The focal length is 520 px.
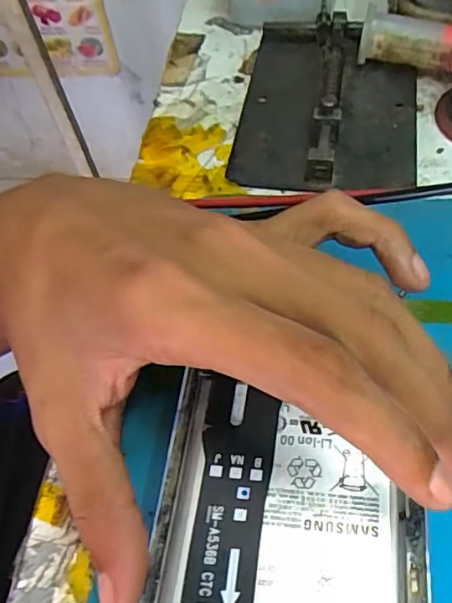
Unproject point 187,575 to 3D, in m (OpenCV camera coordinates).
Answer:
(-0.009, 0.069, 0.121)

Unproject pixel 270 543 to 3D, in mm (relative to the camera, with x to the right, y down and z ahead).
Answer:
(12, 64, 126)

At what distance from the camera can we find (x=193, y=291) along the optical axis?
0.118 m

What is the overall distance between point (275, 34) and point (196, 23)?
0.049 meters

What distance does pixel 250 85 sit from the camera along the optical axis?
0.272 m

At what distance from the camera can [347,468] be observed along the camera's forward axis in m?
0.136

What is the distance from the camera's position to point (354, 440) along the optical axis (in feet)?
0.354

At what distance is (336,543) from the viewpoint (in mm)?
124

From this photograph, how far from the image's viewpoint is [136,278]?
124 millimetres

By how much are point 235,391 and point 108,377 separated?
0.123 ft

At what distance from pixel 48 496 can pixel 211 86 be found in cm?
20.9

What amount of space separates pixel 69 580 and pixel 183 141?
0.188 metres

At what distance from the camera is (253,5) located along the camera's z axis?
0.971 ft

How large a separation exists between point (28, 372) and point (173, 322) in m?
0.057

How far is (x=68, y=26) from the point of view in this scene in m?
1.471

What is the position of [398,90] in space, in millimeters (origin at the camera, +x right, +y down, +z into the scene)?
(84, -96, 258)

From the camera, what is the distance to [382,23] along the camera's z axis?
25.6cm
